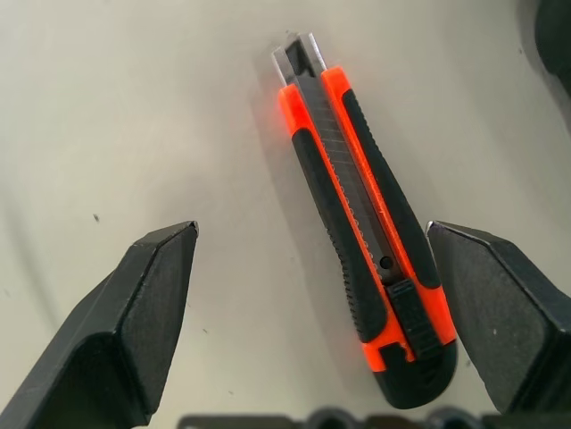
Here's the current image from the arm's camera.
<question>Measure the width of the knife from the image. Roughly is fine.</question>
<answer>1 inch.</answer>
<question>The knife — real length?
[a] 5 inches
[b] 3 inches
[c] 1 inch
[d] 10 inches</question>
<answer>a</answer>
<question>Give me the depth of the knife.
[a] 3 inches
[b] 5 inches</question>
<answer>b</answer>
